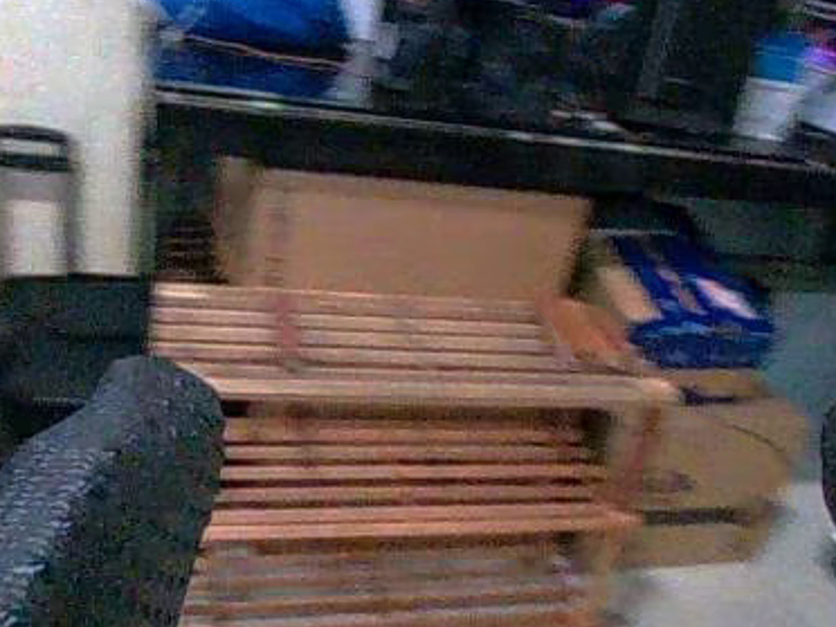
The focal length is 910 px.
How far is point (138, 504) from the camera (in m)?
0.078
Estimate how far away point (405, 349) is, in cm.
102.3
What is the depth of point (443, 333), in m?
1.066
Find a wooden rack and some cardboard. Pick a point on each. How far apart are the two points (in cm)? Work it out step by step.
Wooden rack: at (414, 495), depth ~ 108.6 cm
Cardboard: at (324, 232), depth ~ 110.4 cm
Offset across the image ~ 33.4 cm
Depth offset = 110.4 - 108.6 = 1.8 cm
Total distance = sqrt(offset across the image**2 + depth offset**2) = sqrt(33.4**2 + 1.8**2) = 33.4 cm
